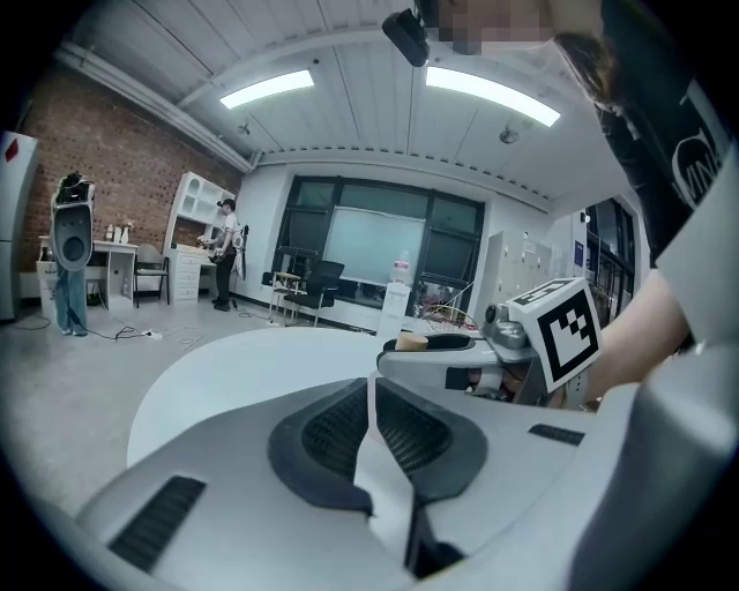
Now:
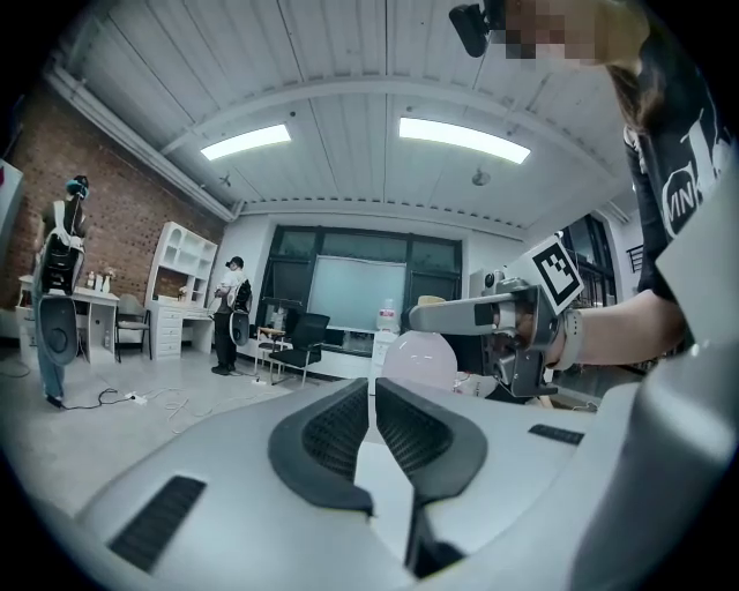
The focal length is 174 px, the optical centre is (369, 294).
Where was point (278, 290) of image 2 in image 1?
[295, 239]
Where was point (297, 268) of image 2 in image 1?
[314, 218]
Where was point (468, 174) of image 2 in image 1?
[496, 131]
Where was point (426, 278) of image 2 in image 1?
[444, 236]
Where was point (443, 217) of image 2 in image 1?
[468, 175]
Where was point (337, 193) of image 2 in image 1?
[359, 142]
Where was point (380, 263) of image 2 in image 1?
[399, 217]
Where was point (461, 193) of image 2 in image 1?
[488, 151]
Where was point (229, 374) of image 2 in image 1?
[244, 316]
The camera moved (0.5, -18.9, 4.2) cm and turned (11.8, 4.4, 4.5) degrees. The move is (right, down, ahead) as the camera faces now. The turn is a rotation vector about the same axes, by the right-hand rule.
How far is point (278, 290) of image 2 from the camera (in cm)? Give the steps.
Match in image 1: (295, 239)
Lens distortion: small
Without the rotation = (295, 239) rotated by (-11.8, -4.4, -4.5) degrees = (279, 282)
Disparity in y = 282 − 290 = -8 px, too small to triangulate
Estimated depth ≈ 300.7 cm
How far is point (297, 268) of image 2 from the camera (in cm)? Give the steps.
Match in image 1: (314, 218)
Lens distortion: small
Without the rotation = (314, 218) rotated by (-11.8, -4.4, -4.5) degrees = (299, 261)
Disparity in y = 261 − 268 = -7 px, too small to triangulate
Estimated depth ≈ 302.7 cm
